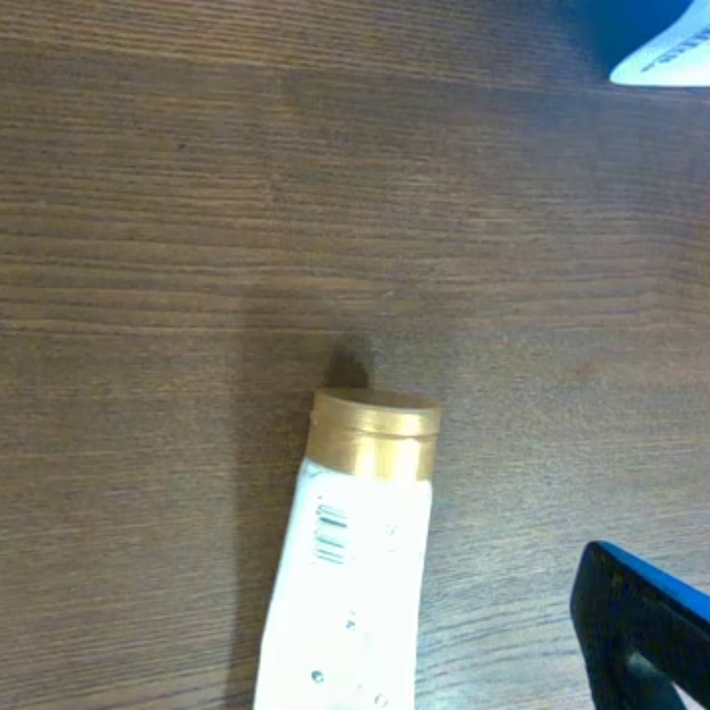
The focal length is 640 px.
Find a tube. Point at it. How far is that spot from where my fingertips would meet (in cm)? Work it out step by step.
Where the fingertips would meet: pixel (256, 582), depth ≈ 9.5 cm
Tube: pixel (342, 624), depth ≈ 23.8 cm
Forward = object depth - fingertip depth = 23.8 - 9.5 = 14.3 cm
Right of the fingertips ≈ 3.0 cm
Down from the fingertips ≈ 6.6 cm
Distance = √(forward² + right² + down²) = √(14.3² + 3.0² + 6.6²) = 16.0 cm
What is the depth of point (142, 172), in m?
0.242
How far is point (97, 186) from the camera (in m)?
0.238
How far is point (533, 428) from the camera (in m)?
0.294
